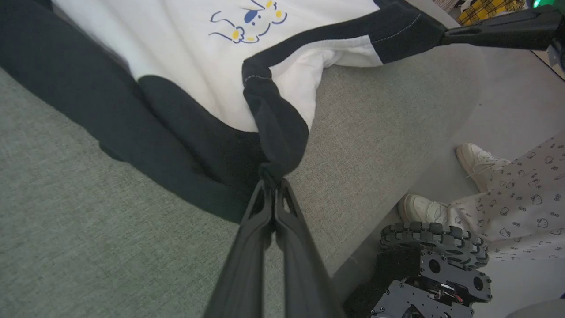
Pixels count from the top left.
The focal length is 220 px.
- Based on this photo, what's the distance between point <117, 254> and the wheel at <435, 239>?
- 516 millimetres.
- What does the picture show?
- Dark gripper jaws hold the dark edge of a white and dark garment on a grey-green surface, with another gripper at the upper right and a person's light shoes and part of a robot at the right.
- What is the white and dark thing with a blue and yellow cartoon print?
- A piece of clothing
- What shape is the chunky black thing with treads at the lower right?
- Round, like a wheel
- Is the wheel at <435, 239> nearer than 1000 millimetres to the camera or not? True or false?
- True.
